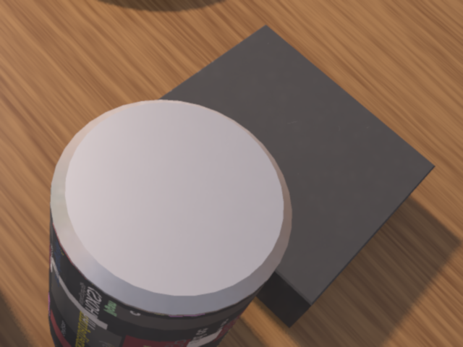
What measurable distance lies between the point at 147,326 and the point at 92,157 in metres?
0.052

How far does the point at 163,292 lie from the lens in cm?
17.9

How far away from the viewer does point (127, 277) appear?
178 millimetres

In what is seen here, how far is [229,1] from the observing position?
1.318ft

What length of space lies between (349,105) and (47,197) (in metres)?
0.157

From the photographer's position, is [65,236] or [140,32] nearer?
[65,236]

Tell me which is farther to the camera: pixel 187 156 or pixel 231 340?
pixel 231 340

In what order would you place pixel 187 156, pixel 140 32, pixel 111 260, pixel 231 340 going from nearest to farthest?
pixel 111 260 < pixel 187 156 < pixel 231 340 < pixel 140 32

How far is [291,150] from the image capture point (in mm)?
314

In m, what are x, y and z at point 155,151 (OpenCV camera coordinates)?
(-0.023, -0.007, 0.201)

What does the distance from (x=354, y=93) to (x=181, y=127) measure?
7.95 inches

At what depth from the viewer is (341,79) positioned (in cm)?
39.0

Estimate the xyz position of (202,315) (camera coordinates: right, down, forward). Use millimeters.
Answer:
(-8, 40, 184)

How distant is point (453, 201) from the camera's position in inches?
14.28

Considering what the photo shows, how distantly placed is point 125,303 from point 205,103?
0.154 metres

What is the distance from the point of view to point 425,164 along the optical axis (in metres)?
0.329

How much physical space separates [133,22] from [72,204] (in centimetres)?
21.1

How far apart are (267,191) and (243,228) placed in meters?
0.016

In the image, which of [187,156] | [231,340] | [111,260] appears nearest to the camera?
[111,260]

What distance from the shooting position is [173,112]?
0.691 feet

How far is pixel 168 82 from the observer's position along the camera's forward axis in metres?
0.358

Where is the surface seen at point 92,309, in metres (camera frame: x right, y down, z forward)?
(-0.041, 0.041, 0.195)

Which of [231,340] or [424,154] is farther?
[424,154]
